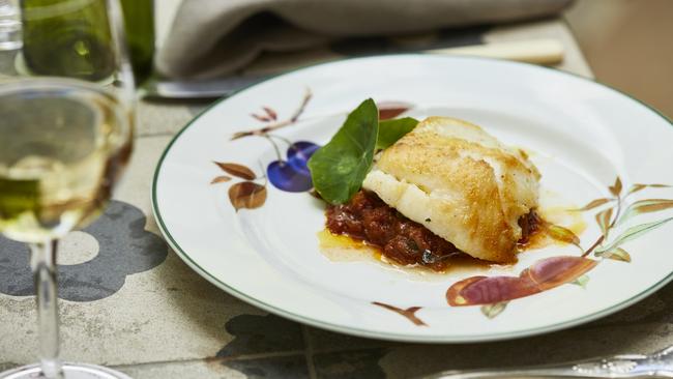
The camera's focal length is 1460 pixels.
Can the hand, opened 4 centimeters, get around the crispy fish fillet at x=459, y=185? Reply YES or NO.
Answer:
NO
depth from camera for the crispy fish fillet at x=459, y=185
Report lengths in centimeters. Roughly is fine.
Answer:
68
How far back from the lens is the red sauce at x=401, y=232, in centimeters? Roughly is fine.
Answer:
70
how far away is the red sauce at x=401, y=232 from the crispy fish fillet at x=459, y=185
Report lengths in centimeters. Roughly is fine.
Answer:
4
